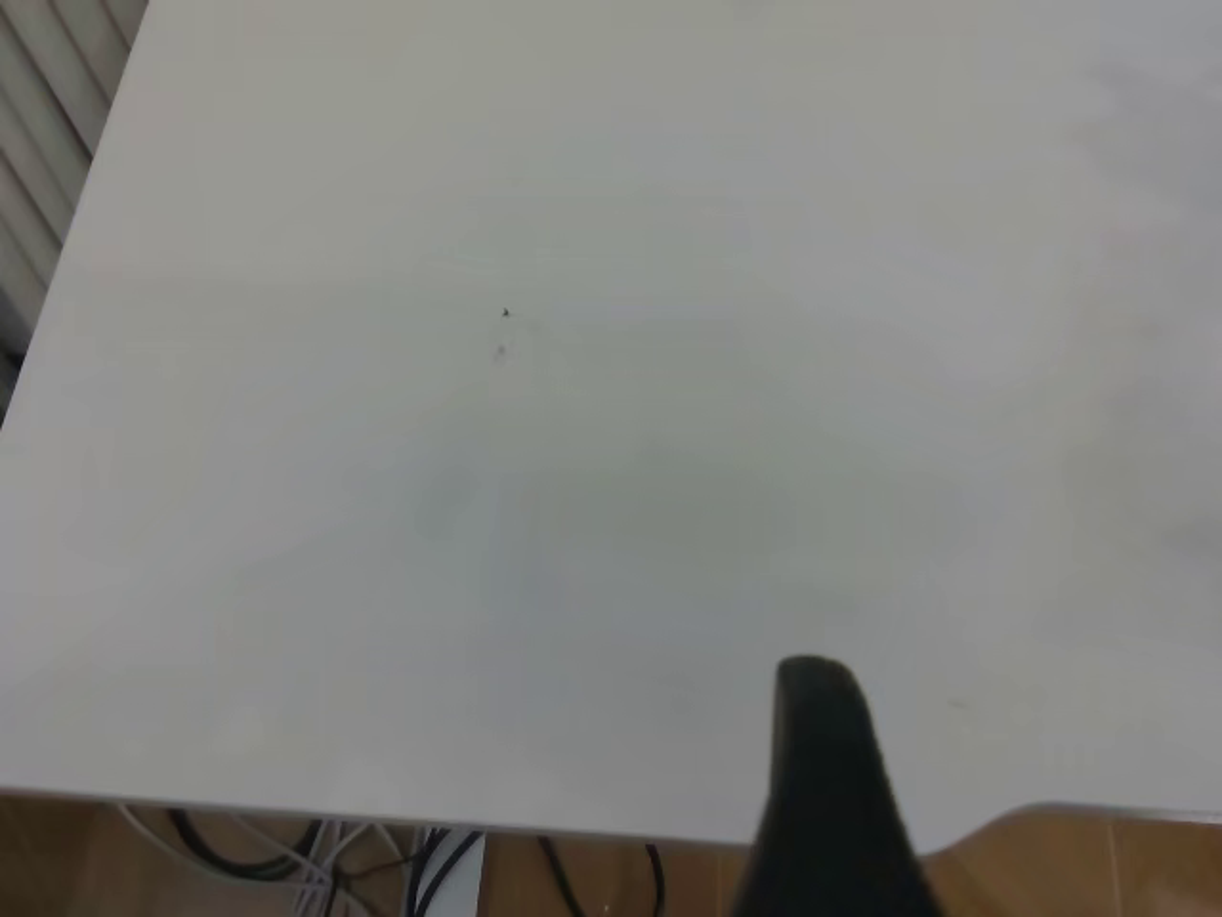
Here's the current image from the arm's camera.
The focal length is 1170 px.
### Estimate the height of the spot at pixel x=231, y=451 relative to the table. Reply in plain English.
Its height is 0.0 centimeters.

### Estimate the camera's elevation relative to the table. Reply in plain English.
The camera is at 46.9 centimeters.

